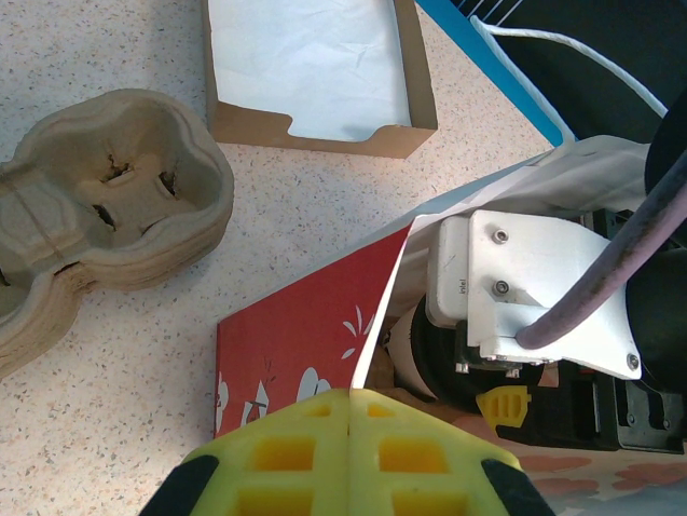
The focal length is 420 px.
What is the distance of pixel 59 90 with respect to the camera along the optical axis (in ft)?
1.076

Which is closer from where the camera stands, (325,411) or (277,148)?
(325,411)

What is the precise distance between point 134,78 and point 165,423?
282mm

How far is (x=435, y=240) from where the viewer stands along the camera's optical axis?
164mm

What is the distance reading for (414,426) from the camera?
0.072 meters

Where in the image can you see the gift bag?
(300, 334)

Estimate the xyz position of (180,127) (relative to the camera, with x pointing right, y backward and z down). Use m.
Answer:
(-0.103, -0.263, -0.082)

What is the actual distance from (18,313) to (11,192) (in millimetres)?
65

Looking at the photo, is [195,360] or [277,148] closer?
[195,360]

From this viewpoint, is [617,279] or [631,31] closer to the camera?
[617,279]

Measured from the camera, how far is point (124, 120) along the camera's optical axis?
25.6 cm

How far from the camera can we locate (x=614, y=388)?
0.158 meters

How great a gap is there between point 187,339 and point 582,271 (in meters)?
0.267

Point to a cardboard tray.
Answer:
(251, 126)

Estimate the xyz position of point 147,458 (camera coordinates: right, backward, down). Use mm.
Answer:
(-134, -284, 137)

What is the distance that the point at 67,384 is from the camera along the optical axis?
27.8 centimetres

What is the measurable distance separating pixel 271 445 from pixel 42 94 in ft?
1.217

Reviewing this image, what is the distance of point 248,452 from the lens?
0.213 feet

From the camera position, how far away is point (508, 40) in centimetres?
56.3
